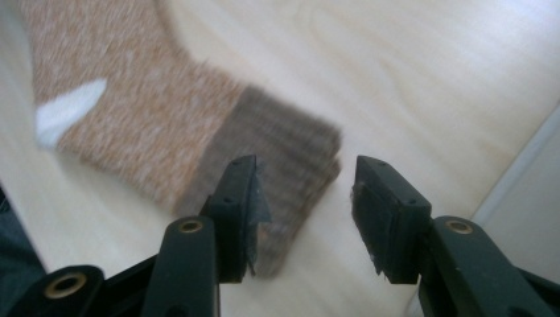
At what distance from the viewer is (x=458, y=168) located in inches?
6.99

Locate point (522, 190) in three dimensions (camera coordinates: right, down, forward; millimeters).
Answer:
(143, 19, 168)

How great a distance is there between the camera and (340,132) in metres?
0.192

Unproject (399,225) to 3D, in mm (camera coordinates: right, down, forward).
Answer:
(30, 17, 72)

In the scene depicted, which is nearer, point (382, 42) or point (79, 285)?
point (79, 285)

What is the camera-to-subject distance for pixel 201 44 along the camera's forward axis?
0.756 ft

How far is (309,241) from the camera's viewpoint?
0.171 metres

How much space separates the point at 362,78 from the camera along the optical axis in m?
0.206

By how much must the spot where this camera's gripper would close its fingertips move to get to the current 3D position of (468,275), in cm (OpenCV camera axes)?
(2.7, 1.5, -5.9)

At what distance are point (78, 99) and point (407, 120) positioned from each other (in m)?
0.218

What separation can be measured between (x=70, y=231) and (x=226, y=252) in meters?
0.173

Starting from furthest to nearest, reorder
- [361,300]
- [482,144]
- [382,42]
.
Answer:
[382,42] > [482,144] > [361,300]

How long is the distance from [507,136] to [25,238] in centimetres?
40.8

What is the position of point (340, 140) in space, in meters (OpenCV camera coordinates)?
(0.040, -0.012, 0.190)

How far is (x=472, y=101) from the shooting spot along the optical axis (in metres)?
0.193

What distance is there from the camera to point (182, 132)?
0.188 m

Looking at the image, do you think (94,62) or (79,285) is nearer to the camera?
(79,285)

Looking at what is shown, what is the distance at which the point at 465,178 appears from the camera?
0.575ft

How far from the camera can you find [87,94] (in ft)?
0.620

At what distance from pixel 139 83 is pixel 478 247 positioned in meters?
0.205

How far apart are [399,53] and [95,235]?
0.803ft

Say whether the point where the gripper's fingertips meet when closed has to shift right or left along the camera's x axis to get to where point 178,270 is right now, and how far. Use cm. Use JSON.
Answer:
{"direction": "left", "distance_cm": 2.8}

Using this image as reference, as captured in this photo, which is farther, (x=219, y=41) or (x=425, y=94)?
(x=219, y=41)

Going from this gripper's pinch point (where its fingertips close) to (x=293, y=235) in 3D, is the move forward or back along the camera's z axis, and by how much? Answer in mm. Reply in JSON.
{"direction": "forward", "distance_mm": 59}

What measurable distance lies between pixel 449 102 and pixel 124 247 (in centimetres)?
23.4

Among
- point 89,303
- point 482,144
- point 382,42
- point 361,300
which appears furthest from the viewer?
point 382,42

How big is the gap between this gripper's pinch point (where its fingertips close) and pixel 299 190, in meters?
0.060
